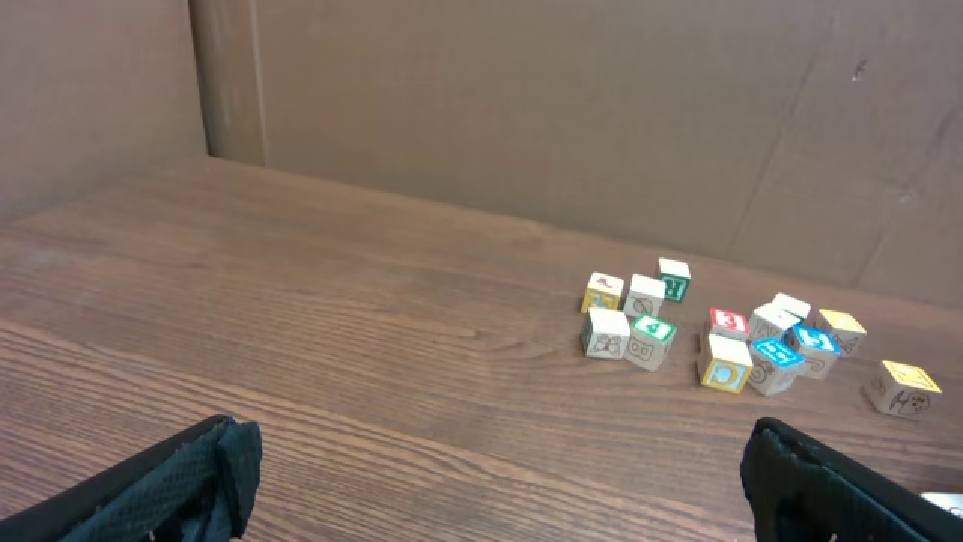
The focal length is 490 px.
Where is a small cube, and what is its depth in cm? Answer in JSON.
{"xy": [905, 392], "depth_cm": 37.0}
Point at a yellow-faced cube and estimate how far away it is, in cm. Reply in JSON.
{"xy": [724, 363], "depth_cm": 37.2}
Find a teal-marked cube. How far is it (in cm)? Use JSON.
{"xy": [673, 276], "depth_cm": 48.1}
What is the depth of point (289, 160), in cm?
72.8
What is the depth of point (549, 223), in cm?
65.4
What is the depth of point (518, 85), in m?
0.582
